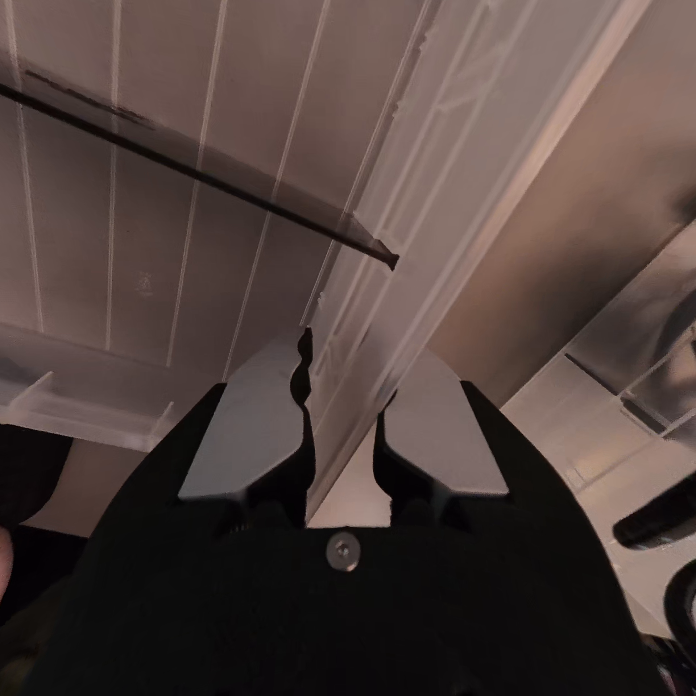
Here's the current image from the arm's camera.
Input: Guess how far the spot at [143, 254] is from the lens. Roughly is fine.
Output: 6 inches
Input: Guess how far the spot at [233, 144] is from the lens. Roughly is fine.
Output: 5 inches
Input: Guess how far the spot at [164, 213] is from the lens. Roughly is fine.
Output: 6 inches
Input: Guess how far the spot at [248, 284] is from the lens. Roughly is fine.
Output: 6 inches
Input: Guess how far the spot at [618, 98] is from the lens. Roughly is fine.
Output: 5 inches
